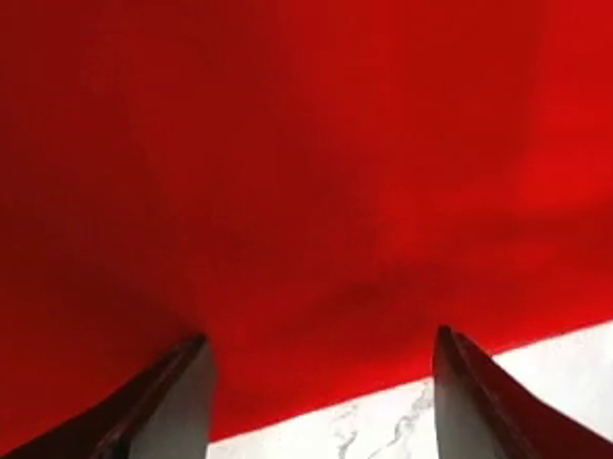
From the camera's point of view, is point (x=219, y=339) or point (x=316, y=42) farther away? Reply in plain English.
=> I'd go with point (x=219, y=339).
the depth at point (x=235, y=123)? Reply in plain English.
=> I'd estimate 0.128 meters.
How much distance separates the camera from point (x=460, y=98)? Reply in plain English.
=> Around 0.140 meters.
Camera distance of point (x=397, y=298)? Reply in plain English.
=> About 0.160 meters from the camera.
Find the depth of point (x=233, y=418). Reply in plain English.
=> About 0.164 meters.
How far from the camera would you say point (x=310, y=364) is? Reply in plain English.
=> 0.161 meters or so.
